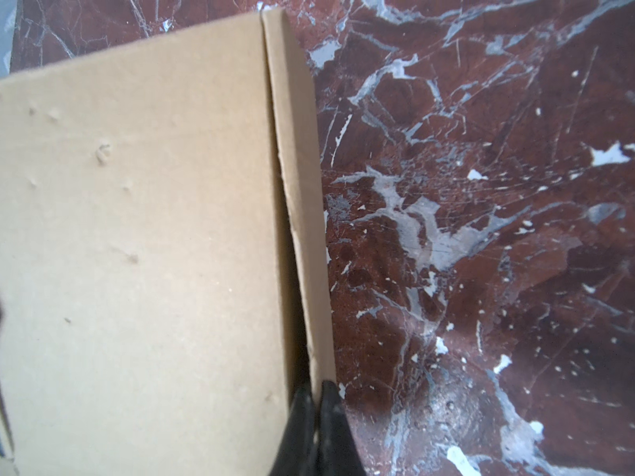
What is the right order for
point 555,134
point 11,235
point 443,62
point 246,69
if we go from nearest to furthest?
point 246,69, point 11,235, point 555,134, point 443,62

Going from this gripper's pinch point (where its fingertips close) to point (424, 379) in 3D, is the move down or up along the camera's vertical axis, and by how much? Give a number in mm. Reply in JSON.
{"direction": "down", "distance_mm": 24}

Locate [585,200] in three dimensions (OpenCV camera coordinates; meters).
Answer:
(0.121, -0.016, 0.123)

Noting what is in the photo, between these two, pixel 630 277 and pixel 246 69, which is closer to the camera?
pixel 246 69

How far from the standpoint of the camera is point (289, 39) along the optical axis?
84 mm

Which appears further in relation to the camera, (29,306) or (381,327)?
(381,327)

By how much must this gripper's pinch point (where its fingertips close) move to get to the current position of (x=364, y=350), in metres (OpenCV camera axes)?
(0.030, 0.014, 0.072)

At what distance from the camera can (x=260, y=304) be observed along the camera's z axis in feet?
0.27

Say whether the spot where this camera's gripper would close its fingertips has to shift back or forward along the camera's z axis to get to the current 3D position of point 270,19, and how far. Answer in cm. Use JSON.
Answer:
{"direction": "back", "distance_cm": 1.7}

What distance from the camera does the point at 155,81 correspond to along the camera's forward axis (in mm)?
84

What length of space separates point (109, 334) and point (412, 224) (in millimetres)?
148

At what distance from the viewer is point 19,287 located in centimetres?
10.5

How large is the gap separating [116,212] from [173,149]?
3.0 centimetres

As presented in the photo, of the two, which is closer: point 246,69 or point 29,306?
point 246,69

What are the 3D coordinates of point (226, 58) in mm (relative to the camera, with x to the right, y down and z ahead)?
(-28, -51, 81)

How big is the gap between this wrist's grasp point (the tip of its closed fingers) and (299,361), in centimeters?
1.7

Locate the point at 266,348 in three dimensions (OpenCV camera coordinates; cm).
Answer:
(-1.6, 3.2, 8.3)

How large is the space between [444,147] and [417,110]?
0.03 m

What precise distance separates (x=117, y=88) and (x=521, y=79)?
0.569 feet

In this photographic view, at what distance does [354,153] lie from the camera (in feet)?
0.56

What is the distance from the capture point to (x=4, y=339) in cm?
11.0

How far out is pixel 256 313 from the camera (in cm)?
8.4

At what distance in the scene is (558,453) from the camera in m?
0.13

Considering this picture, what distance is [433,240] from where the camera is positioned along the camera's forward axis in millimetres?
150

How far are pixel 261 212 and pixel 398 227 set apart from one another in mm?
100

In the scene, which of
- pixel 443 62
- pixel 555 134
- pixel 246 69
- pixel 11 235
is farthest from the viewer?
pixel 443 62

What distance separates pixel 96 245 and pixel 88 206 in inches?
0.52
